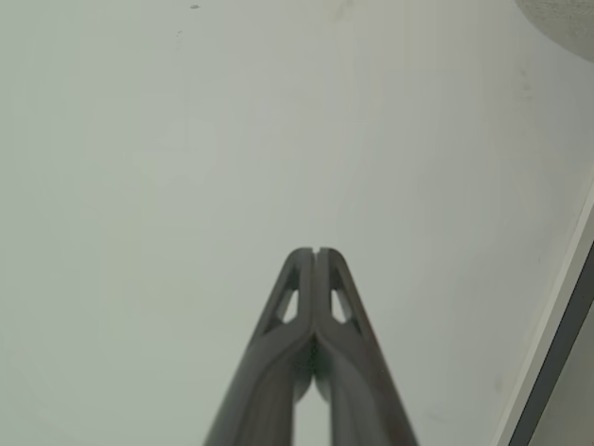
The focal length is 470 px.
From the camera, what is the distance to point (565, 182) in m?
0.587

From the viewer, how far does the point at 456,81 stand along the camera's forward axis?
1.758 feet

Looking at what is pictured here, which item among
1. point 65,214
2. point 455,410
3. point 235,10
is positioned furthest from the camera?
point 455,410

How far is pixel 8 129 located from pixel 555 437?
36.22 inches

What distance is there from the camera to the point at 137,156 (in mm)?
577

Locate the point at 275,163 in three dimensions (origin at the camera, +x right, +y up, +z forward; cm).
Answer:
(-2.7, 7.4, 57.9)

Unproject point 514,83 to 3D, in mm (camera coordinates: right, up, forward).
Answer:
(258, 166, 536)

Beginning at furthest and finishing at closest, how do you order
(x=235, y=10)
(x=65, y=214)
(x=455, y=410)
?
(x=455, y=410), (x=65, y=214), (x=235, y=10)

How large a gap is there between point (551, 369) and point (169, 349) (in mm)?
603

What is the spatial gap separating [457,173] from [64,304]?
1.872 feet

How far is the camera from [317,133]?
56.3 cm

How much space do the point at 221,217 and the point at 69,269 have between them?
0.226 metres

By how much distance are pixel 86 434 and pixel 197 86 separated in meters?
0.607

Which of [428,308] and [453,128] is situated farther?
[428,308]

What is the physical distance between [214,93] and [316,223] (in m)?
0.206

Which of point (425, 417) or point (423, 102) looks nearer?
point (423, 102)

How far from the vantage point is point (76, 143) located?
0.571m

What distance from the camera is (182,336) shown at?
690mm

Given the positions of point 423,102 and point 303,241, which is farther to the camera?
point 303,241

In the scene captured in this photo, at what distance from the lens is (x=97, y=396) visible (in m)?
0.739

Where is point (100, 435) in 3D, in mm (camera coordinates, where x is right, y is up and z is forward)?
(-329, -356, 774)

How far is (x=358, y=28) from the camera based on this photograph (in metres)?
0.514

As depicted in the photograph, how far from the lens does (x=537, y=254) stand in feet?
2.071
